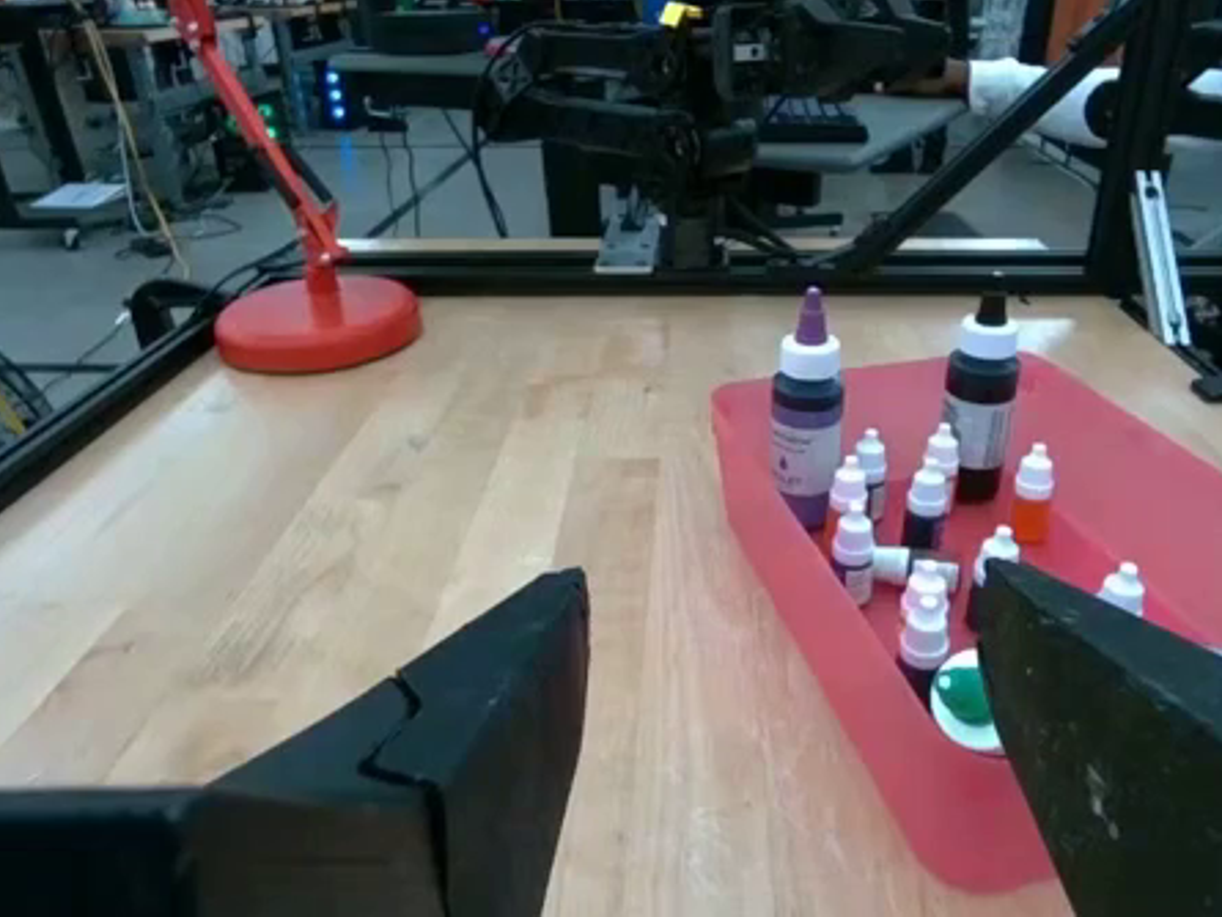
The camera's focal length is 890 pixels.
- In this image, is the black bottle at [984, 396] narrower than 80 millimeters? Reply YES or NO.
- YES
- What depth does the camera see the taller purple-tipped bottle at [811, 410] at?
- 42.0 centimeters
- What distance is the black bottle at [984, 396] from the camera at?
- 44.6 centimeters
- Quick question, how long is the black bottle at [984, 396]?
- 10.8 centimeters
